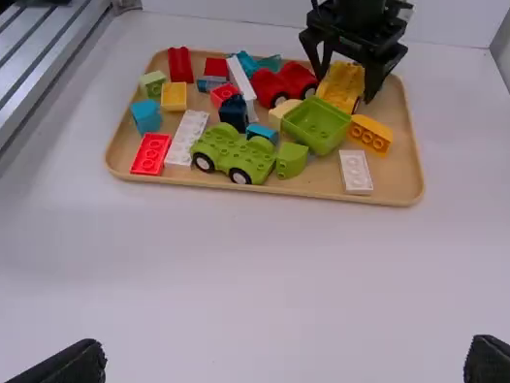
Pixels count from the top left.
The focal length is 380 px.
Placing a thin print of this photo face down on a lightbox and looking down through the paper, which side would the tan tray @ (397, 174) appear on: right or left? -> Left.
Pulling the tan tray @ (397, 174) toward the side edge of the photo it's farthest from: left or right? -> Left.
